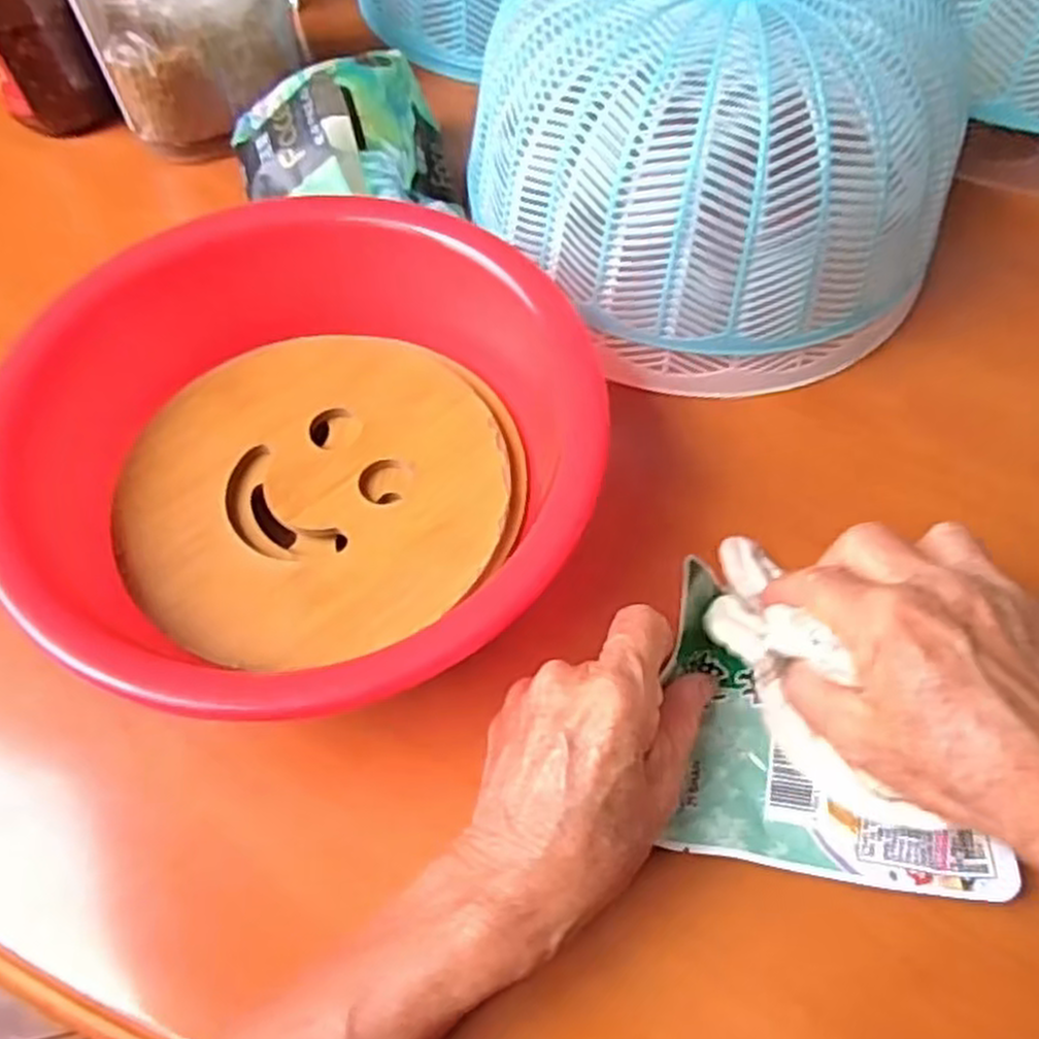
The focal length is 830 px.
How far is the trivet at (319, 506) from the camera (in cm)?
34.8
